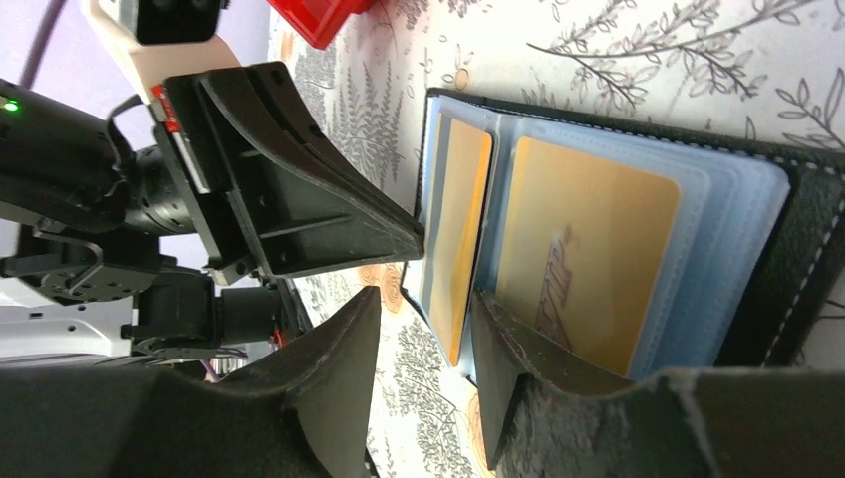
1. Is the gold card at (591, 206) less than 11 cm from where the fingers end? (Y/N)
Y.
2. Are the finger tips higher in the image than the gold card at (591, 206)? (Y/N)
N.
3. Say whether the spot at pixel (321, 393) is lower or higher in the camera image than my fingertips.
Lower.
